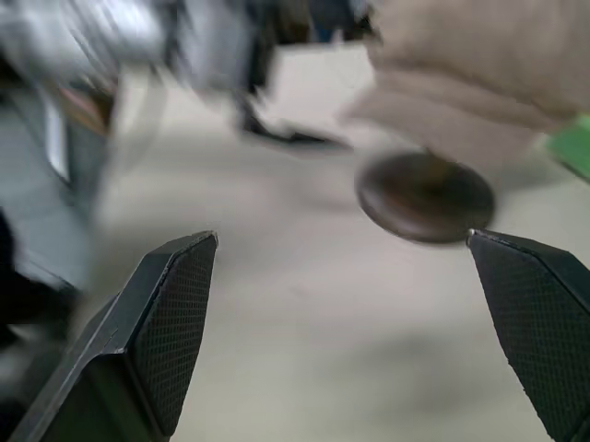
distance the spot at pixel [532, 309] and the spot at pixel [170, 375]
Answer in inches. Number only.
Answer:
2.9
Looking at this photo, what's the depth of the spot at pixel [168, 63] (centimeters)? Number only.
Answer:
23.5
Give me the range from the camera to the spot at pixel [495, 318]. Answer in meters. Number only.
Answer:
0.090
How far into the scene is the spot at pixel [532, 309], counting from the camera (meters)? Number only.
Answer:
0.075
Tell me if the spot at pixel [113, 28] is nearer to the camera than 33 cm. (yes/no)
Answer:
yes
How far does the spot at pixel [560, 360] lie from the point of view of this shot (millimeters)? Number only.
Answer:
66
